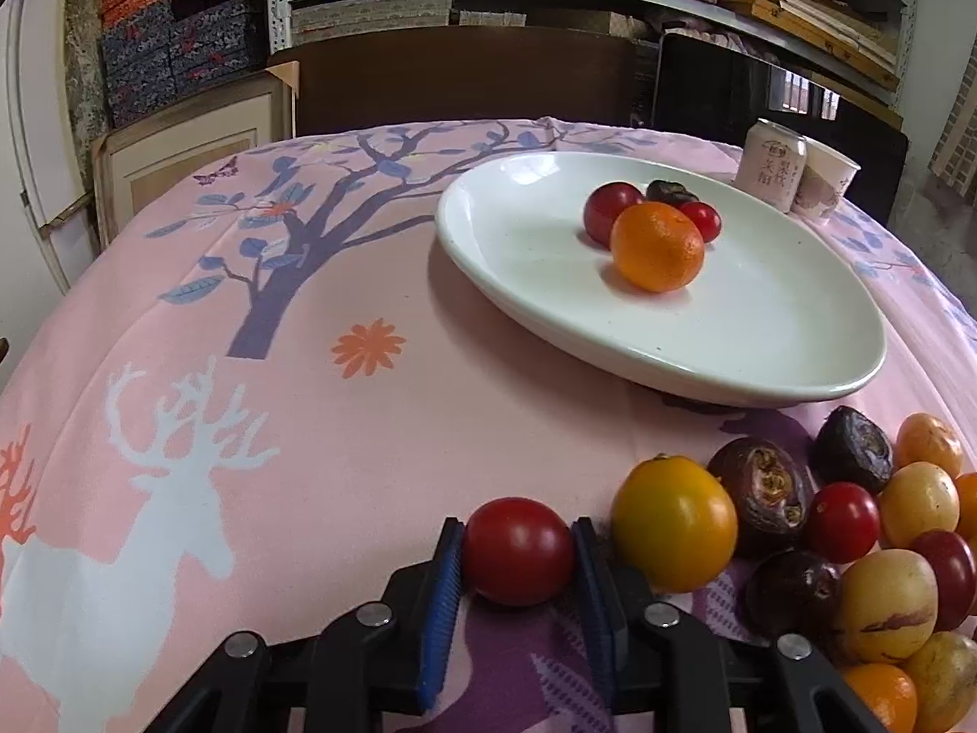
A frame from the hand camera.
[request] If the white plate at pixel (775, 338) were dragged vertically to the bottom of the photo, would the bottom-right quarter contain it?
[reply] Yes.
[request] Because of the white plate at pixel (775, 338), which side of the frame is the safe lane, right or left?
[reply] Left.
